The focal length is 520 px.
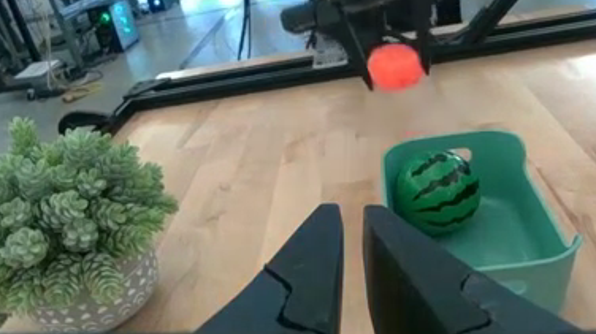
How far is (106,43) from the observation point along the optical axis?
170.32 inches

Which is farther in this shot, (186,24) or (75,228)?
(186,24)

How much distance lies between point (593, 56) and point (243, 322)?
0.674 metres

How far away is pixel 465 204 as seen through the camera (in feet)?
1.124

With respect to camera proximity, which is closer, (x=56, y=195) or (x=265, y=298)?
(x=265, y=298)

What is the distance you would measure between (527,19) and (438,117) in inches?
11.88

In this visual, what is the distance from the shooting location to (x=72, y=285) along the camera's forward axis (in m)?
0.299

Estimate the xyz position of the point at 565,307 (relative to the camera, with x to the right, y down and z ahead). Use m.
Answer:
(0.156, 0.082, 0.298)

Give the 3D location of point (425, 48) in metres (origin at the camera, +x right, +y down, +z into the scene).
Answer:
(0.122, -0.114, 0.484)

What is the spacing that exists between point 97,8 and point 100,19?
92 millimetres

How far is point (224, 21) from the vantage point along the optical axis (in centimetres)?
436.6

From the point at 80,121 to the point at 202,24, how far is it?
13.197 feet

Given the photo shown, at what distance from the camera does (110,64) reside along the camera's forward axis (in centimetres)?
391.7

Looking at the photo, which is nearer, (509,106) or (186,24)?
(509,106)

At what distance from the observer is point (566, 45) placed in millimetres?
654

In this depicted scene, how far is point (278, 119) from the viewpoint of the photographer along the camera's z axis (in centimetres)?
63.0

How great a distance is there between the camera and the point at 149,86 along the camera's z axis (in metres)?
0.795

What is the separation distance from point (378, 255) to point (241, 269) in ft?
1.024

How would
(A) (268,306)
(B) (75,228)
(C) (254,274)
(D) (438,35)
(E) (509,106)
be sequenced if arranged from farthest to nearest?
(D) (438,35) → (E) (509,106) → (C) (254,274) → (B) (75,228) → (A) (268,306)

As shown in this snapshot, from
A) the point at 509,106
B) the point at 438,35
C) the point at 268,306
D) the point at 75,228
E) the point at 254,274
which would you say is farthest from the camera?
the point at 438,35

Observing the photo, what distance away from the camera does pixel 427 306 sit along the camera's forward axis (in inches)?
2.65

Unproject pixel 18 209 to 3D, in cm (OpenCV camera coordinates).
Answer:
(-15.5, 2.4, 28.8)

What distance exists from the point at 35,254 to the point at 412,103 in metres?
0.433
